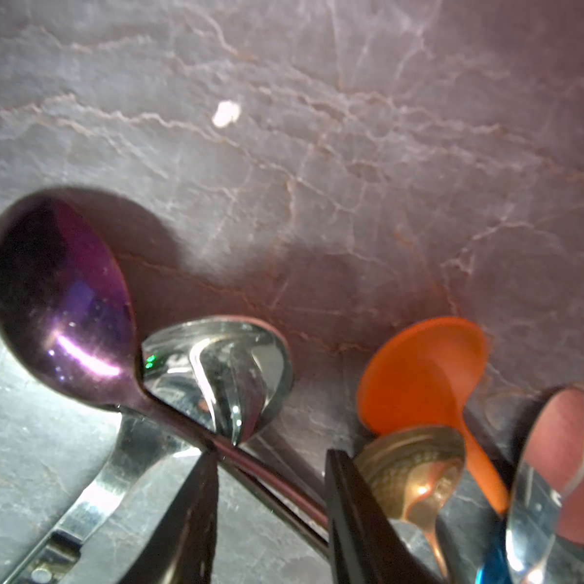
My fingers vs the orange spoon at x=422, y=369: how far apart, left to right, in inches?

For the orange spoon at x=422, y=369: 1.8in to the right.

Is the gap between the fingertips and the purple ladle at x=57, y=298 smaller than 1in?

no

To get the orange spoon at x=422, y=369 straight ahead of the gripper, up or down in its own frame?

For pointing at the orange spoon at x=422, y=369, the required vertical shift in the end effector's frame is up.

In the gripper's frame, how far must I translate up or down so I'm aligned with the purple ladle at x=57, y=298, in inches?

The TCP, moving up or down in the end effector's frame to center on the purple ladle at x=57, y=298, needs to go 1.9in up.

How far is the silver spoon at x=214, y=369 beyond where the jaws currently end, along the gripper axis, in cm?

Close to 1.2cm.

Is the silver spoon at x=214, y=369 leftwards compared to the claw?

yes

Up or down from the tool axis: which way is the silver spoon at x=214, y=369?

To aim directly at the silver spoon at x=214, y=369, the end effector must shift, in its own frame, up.

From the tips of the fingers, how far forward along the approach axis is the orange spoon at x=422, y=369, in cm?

About 1.7cm, forward only.

